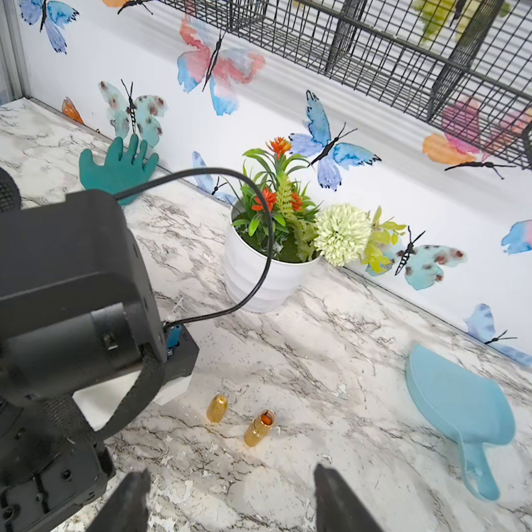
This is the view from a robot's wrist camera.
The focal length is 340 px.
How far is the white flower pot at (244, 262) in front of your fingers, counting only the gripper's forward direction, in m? 0.317 m
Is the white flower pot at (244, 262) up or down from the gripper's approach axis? down
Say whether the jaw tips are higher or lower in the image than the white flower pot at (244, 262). lower
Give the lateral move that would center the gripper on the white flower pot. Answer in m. right 0.024 m
